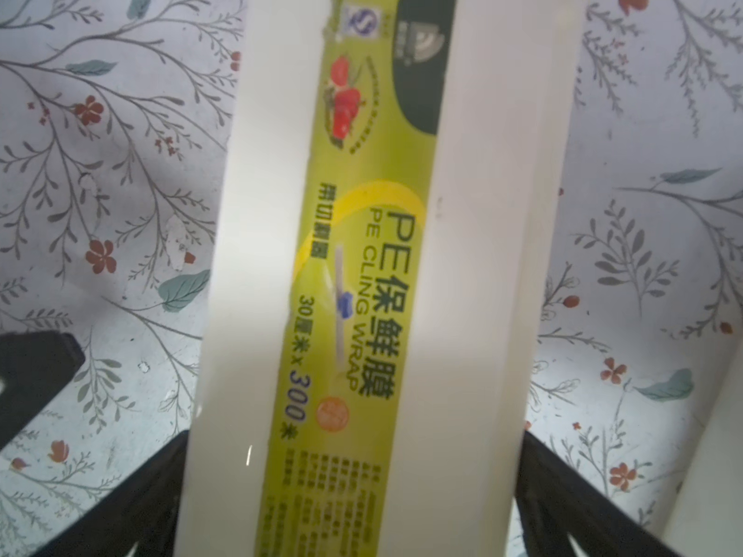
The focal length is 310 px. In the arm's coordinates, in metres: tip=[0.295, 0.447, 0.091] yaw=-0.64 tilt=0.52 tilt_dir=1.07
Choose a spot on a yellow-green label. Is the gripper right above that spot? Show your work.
Yellow-green label: at (381, 82)
Where the gripper would land: (356, 451)
Offset right in the image ≈ 0.008 m
Offset up in the image ≈ 0.092 m
Image right, in the arm's axes = (cos(yaw), sin(yaw)) = (cos(-0.64), sin(-0.64)) = (0.802, -0.597)
Image up, in the arm's axes = (-sin(yaw), cos(yaw)) = (0.597, 0.802)
Move = offset right * image right + offset up * image up = 0.008 * (0.802, -0.597) + 0.092 * (0.597, 0.802) = (0.061, 0.069) m
New position = tip + move = (0.295, 0.447) + (0.061, 0.069) = (0.356, 0.516) m
Length of the move = sqrt(0.061^2 + 0.069^2) = 0.092 m
Lined up (within 0.02 m)? 0.092 >= 0.02, so no
